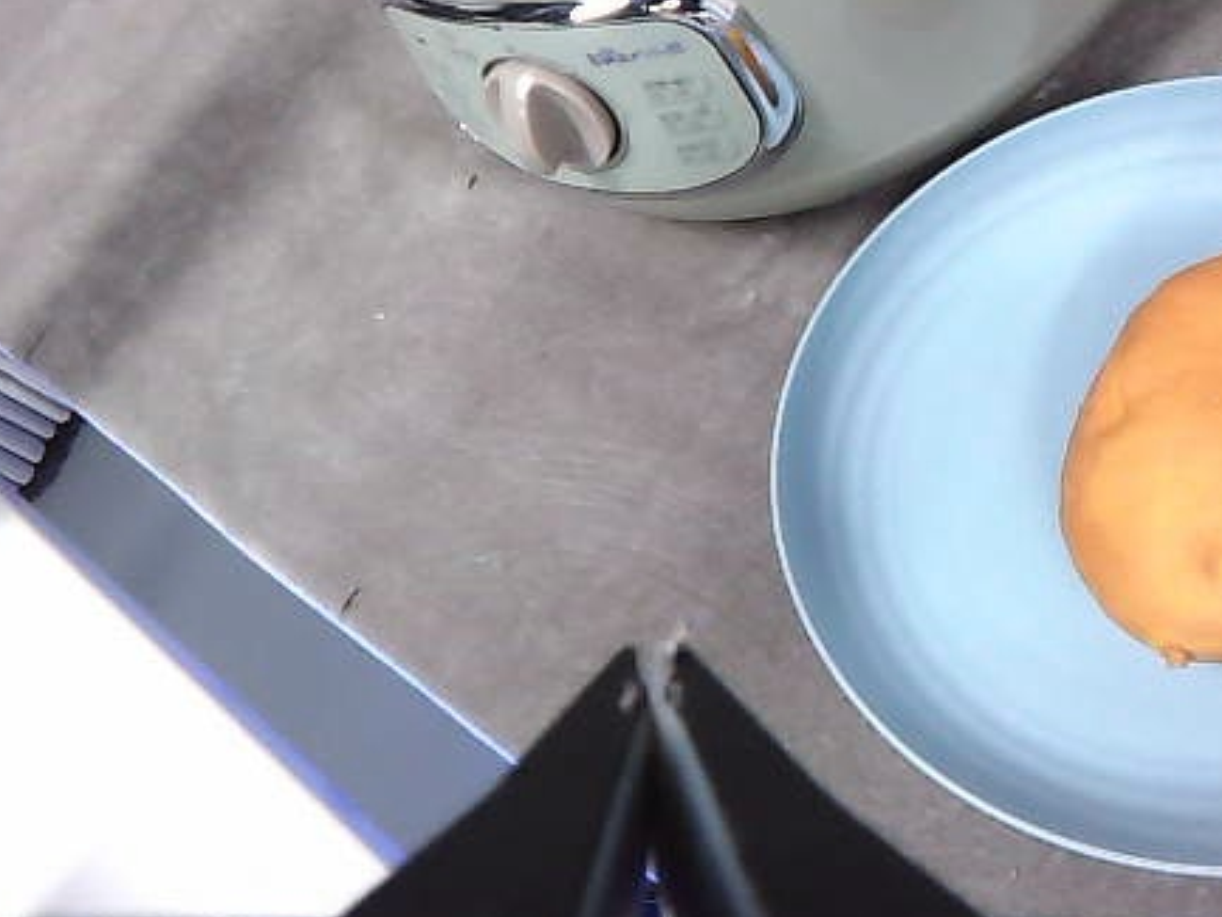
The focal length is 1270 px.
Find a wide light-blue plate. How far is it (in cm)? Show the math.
Pixel: (955, 345)
Endpoints: (1154, 86), (1154, 864)
Size in pixels = 864 − 86 = 778 px
Physical size ≈ 19.8 cm
Depth = focal length × physical size ÷ size in pixels = 1270 × 19.8 ÷ 778 = 32.3 cm
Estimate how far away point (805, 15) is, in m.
0.309
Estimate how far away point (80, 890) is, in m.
0.406
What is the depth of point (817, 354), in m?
0.353
